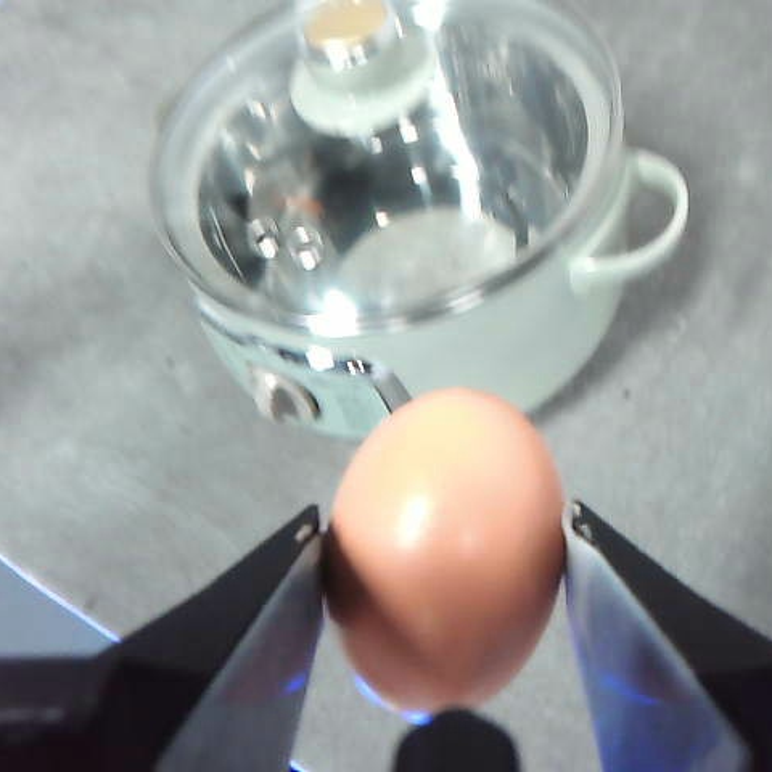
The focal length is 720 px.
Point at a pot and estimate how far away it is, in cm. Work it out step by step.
Position in the image: (465, 346)
Opposite edges: (156, 219), (687, 219)
Size in pixels = 687 − 156 = 531 px
Physical size ≈ 26.0 cm
Depth = focal length × physical size ÷ size in pixels = 720 × 26.0 ÷ 531 = 35.3 cm
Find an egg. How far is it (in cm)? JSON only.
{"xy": [443, 544], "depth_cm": 10.9}
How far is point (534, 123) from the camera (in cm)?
42.1
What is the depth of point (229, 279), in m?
0.35
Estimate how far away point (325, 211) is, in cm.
48.0
